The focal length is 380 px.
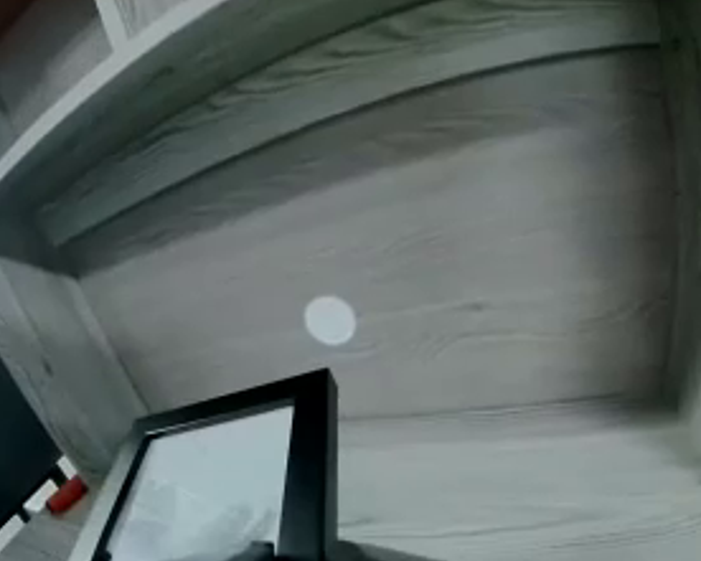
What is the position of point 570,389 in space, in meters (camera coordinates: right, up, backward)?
(0.201, -0.091, -0.319)

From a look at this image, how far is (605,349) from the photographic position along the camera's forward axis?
30.0 cm

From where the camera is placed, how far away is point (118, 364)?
44.3 cm

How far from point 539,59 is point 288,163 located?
20.0 cm

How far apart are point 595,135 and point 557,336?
159mm

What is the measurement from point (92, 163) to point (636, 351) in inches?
20.41

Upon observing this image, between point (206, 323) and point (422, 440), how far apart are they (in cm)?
25.1

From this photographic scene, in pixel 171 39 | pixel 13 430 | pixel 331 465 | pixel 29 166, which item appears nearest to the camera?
pixel 331 465

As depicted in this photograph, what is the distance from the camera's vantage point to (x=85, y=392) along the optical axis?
384mm

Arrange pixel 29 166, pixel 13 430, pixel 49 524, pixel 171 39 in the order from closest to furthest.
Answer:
pixel 171 39
pixel 29 166
pixel 49 524
pixel 13 430

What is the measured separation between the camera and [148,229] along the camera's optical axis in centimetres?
36.6

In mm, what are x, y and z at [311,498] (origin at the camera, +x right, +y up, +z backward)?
(-12, -71, -112)

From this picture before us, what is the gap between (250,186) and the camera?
328 mm

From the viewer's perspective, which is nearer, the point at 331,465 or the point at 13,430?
the point at 331,465

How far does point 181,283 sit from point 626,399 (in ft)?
1.46

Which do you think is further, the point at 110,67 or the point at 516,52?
the point at 516,52

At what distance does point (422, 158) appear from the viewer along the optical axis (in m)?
0.29

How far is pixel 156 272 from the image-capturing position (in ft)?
1.26

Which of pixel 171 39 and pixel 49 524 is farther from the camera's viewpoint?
pixel 49 524

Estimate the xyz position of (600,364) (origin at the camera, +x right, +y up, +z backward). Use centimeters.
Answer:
(22.0, -6.4, -30.5)

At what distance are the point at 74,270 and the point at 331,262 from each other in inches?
12.96

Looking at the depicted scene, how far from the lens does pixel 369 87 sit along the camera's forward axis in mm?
269

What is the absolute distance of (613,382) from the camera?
306 millimetres
